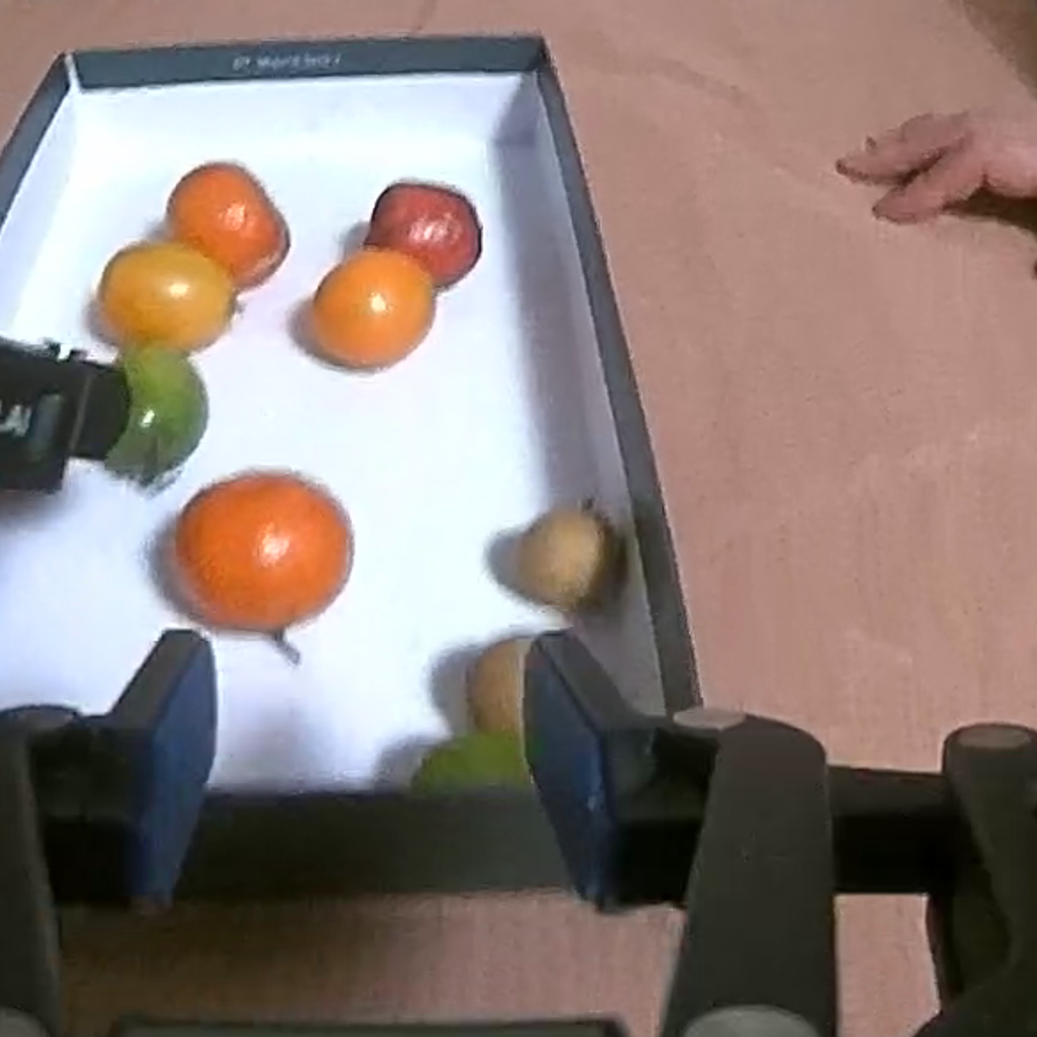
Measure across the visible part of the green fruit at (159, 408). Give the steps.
Actual span ≈ 3.5 cm
Edge pixels: (147, 486), (169, 350)
Span in the image = sqrt((169 - 147)^2 + (486 - 350)^2) = 138 px
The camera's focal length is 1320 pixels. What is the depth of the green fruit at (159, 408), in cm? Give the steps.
Depth = focal length * actual span / span in the image = 1320 * 3.5 / 138 = 33.5 cm
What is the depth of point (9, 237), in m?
0.388
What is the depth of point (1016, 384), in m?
0.360
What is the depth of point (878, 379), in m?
0.366
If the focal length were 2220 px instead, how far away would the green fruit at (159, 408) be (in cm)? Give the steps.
Depth = focal length * actual span / span in the image = 2220 * 3.5 / 138 = 56.3 cm
